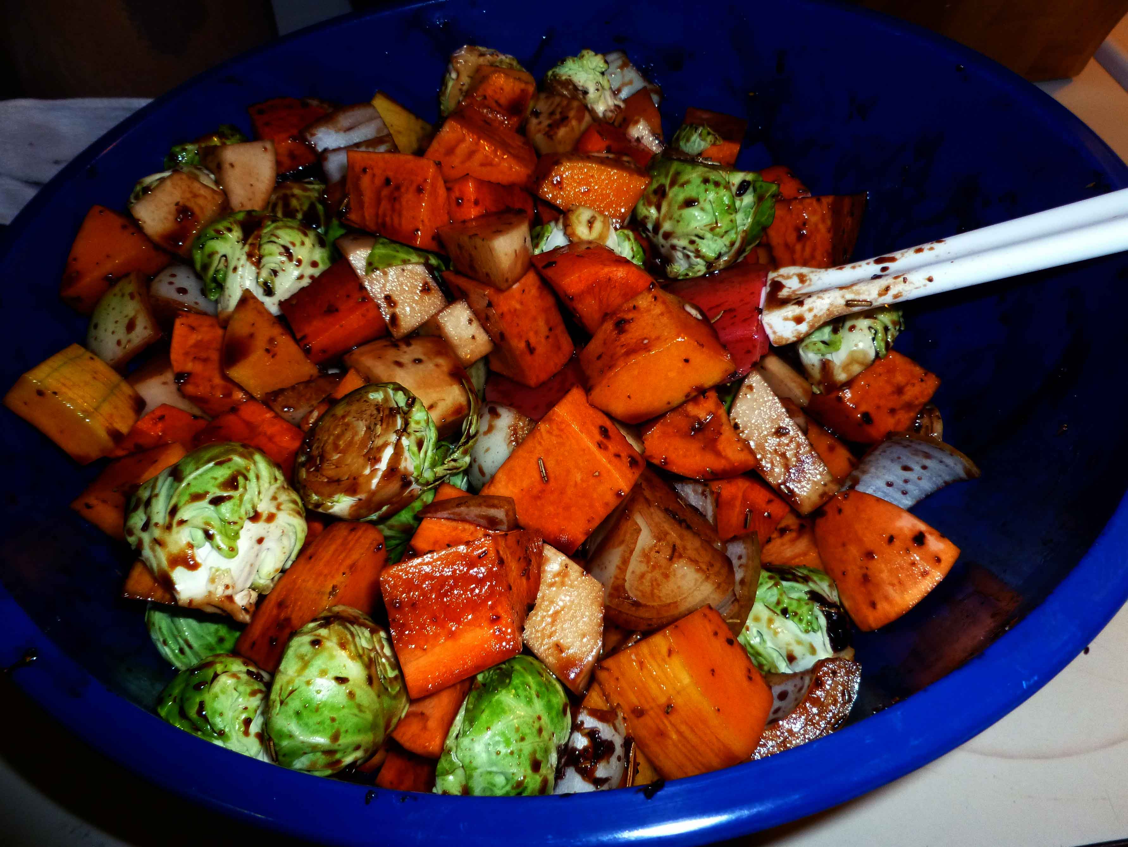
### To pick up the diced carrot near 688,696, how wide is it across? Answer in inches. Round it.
1

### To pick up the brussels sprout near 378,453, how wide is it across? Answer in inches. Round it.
1

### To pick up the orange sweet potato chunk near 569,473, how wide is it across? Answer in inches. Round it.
1

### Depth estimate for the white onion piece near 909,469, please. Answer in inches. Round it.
9

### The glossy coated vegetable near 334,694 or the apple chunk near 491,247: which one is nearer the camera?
glossy coated vegetable

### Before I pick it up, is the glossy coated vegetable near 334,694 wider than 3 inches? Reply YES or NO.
NO

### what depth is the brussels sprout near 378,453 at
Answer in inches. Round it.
8

